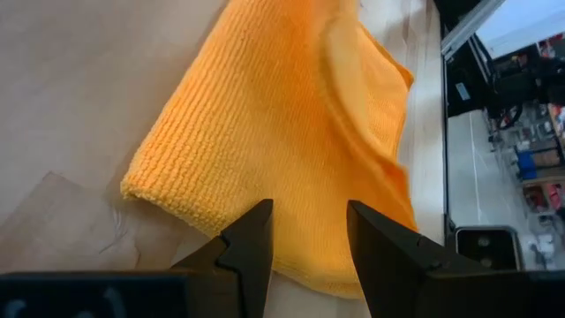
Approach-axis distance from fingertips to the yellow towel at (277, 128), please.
Approx. 1.0 inches
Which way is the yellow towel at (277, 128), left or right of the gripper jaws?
Left
